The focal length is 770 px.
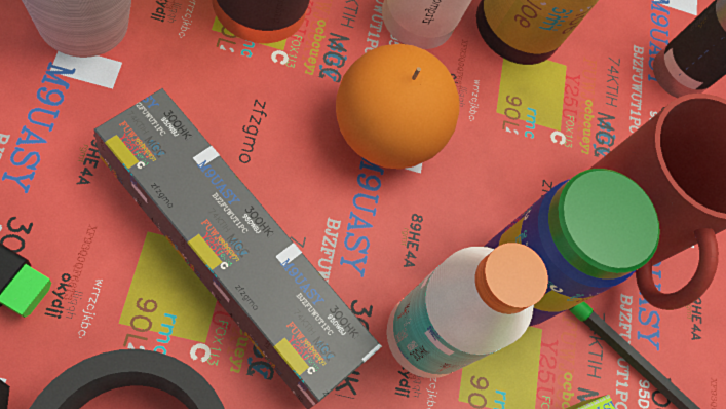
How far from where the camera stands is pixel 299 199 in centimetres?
47.4

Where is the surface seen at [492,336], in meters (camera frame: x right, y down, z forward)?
(0.061, 0.062, 0.363)

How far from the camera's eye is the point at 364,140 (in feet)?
1.477

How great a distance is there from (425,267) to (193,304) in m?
0.142

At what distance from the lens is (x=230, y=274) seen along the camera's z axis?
408 millimetres

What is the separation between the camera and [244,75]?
1.628 feet

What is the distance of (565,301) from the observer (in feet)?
1.361

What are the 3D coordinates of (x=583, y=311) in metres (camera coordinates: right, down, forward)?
(0.138, 0.067, 0.479)

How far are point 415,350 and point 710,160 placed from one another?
223 millimetres

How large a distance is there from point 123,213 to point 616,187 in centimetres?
27.3

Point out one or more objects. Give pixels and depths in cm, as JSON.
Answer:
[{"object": "bottle", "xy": [466, 308], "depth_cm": 35.9}, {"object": "box", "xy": [235, 247], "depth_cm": 41.4}, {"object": "jar", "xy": [585, 236], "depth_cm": 37.3}]

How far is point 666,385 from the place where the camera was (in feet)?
1.554

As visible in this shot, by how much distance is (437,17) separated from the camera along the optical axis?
50.0 cm

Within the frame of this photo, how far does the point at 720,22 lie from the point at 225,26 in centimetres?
32.5

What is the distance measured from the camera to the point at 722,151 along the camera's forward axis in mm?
465
